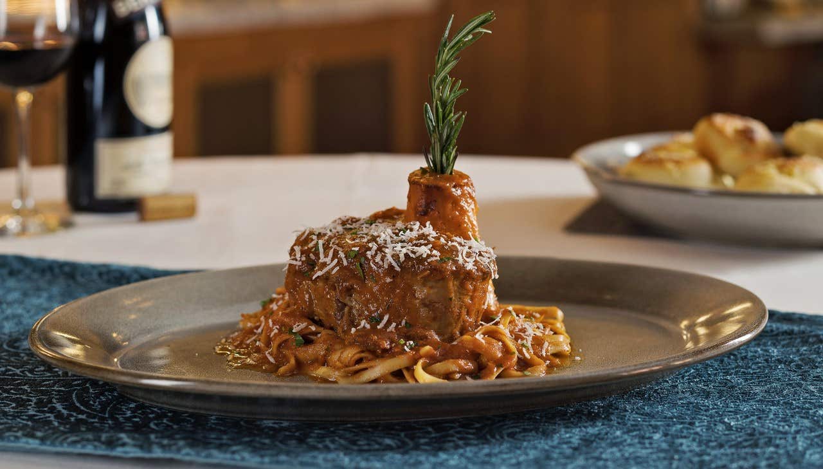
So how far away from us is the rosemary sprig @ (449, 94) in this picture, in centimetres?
74.1 centimetres
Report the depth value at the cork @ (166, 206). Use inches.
42.6 inches
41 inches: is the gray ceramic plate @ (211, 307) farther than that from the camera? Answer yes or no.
No
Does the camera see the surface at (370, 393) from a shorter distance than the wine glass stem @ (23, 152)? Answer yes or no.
Yes
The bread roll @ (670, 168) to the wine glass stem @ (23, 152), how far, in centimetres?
42.2 centimetres
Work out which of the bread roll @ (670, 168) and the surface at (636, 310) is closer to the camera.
The surface at (636, 310)
